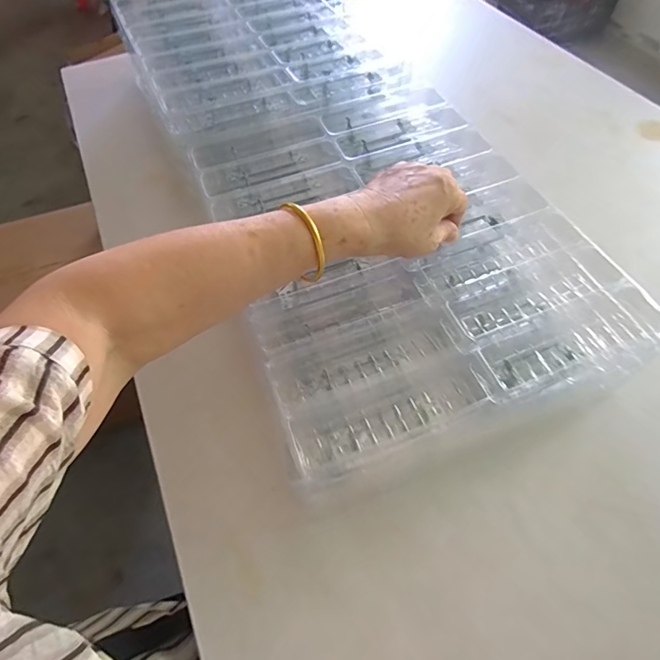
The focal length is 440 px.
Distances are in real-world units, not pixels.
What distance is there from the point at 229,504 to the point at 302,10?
0.733m

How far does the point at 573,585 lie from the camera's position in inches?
15.06

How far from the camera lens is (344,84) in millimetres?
581

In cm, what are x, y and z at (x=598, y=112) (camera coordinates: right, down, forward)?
(43.5, -35.4, 71.1)

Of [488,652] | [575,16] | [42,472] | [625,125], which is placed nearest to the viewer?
[42,472]

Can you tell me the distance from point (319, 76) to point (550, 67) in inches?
17.66

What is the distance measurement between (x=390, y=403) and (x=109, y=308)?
238mm

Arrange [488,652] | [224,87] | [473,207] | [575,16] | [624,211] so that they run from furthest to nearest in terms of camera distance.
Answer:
1. [575,16]
2. [624,211]
3. [224,87]
4. [473,207]
5. [488,652]

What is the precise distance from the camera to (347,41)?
65.2 centimetres

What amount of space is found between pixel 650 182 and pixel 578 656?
2.004 ft

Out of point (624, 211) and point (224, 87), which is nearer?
point (224, 87)

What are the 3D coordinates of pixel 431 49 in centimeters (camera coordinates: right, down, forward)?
(17.8, -49.5, 75.8)

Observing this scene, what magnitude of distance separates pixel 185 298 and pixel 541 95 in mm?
716

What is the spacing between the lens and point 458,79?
73.0 cm

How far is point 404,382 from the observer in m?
0.399

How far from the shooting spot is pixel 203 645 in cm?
36.6

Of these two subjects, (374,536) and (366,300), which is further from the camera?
(366,300)

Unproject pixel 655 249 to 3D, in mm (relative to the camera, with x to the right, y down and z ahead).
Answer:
(416, -105, 572)

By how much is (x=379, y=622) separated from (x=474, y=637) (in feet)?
0.246

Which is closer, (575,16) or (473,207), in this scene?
(473,207)

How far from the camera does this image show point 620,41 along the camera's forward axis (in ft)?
6.642

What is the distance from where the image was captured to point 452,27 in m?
0.799

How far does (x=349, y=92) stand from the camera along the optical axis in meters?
0.583
